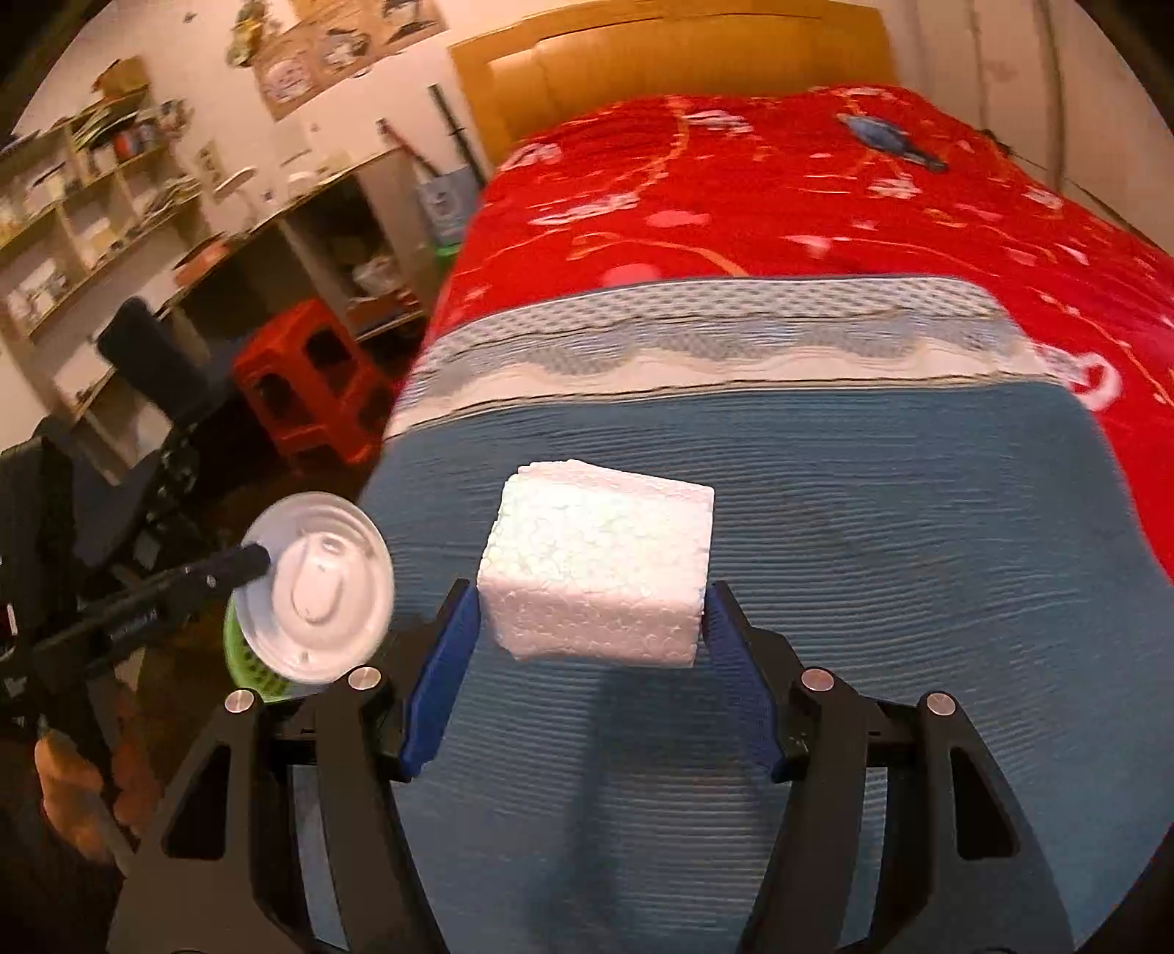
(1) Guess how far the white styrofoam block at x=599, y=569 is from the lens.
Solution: 116 millimetres
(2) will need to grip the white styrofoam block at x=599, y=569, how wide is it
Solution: 61 millimetres
